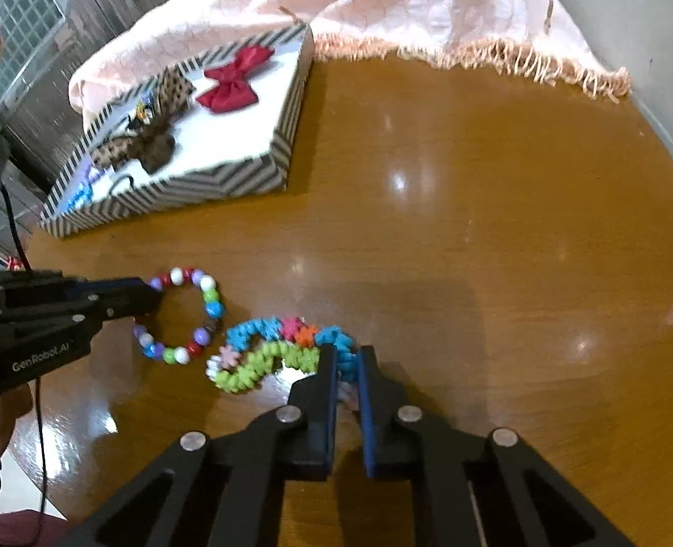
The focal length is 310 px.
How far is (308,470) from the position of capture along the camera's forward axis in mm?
64

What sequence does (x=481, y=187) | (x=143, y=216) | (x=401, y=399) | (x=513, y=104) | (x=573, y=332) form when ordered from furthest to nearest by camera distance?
(x=143, y=216)
(x=513, y=104)
(x=481, y=187)
(x=573, y=332)
(x=401, y=399)

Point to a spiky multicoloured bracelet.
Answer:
[265,358]

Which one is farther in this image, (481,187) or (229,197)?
(229,197)

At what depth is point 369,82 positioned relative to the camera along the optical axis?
242 millimetres

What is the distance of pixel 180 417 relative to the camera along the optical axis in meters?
0.148

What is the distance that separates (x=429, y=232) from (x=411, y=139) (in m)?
0.080

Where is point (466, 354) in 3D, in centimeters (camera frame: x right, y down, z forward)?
(6.2, 3.9, 13.4)

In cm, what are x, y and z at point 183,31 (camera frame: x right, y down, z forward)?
(-20.6, -32.1, 27.6)

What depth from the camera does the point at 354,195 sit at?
186 millimetres

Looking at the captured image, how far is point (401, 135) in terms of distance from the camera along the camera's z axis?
0.202 metres

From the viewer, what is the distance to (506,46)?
0.686 ft

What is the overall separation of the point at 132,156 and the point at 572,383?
386 mm

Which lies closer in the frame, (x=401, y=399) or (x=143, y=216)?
(x=401, y=399)

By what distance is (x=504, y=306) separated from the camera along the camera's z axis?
0.138 meters

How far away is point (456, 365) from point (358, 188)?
0.120 meters

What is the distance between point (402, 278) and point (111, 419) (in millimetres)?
216

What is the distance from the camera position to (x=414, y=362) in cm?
13.8
